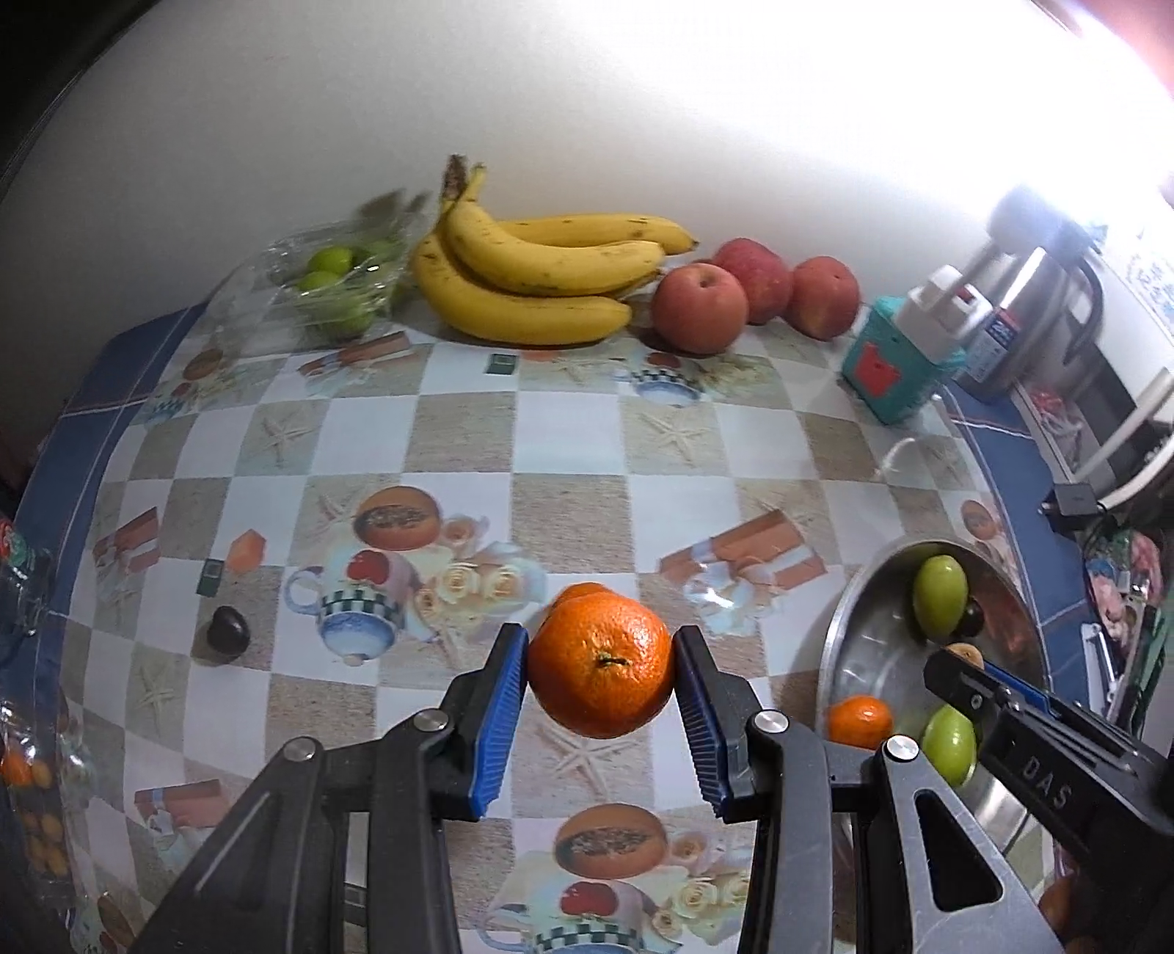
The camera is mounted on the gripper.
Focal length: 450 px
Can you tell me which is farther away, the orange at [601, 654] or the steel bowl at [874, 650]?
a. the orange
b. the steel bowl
b

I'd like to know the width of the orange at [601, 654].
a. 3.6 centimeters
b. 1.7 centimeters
a

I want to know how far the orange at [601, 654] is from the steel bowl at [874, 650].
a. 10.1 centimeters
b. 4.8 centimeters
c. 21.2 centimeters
c

